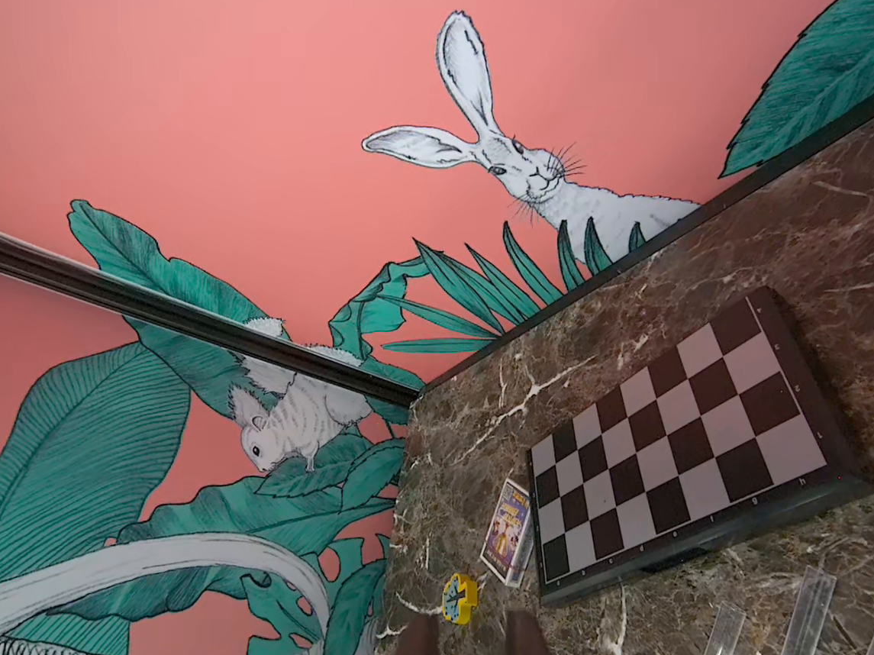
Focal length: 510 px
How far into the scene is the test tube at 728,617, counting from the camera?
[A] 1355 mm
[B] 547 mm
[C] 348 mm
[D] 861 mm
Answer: [C]
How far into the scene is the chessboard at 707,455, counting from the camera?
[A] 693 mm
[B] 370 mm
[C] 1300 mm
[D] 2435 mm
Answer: [B]
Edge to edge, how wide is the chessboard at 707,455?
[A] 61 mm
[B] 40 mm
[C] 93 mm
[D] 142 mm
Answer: [D]
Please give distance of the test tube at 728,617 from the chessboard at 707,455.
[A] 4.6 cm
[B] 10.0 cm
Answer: [B]
